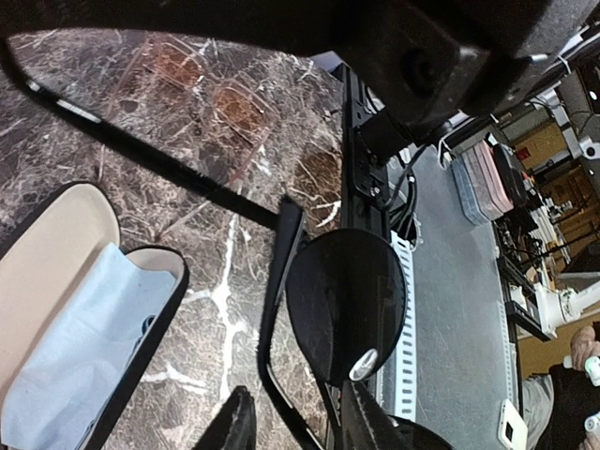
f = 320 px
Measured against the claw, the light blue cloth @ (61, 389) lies left.
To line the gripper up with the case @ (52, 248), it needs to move 13.3 cm to the left.
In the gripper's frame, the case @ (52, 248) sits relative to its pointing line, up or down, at 1.8 cm up.
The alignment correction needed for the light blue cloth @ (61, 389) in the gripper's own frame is 11.5 cm to the left and 3.3 cm down.
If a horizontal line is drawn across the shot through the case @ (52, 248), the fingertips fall below it.
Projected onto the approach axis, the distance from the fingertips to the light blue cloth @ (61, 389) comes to 1.0 cm.
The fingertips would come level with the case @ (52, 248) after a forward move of 6.1 cm.
